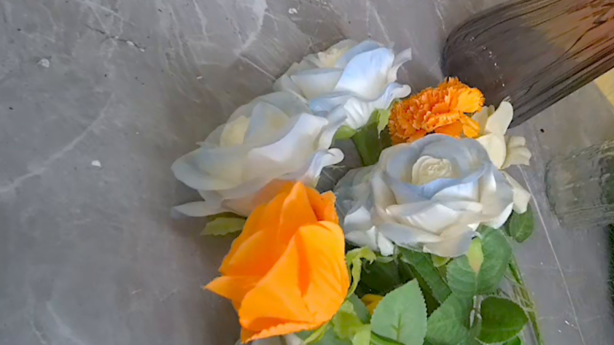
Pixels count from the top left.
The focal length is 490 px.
**I'm wondering whether the orange rose at <284, 276> is less wide than 30 mm.
[1] No
[2] Yes**
1

**From this vantage point, how far off is the orange rose at <284, 276>?
[1] 105 mm
[2] 200 mm**
2

